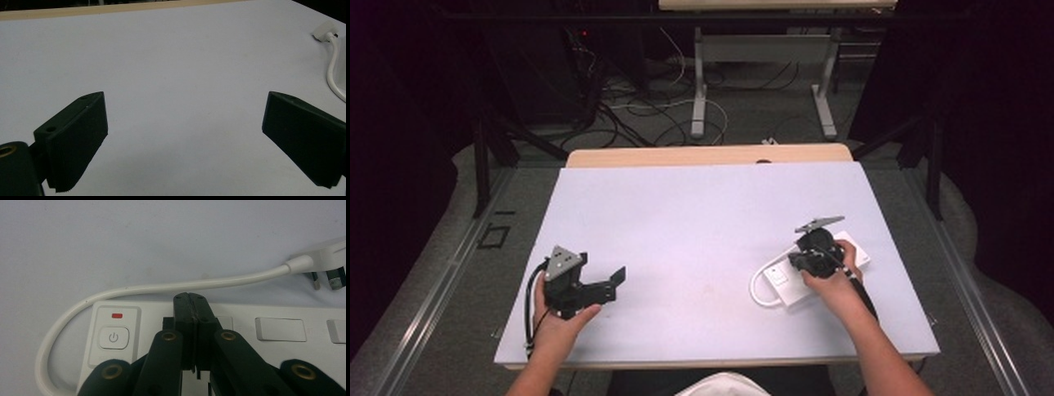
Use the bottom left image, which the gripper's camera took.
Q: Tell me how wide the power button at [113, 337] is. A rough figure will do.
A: About 18 millimetres.
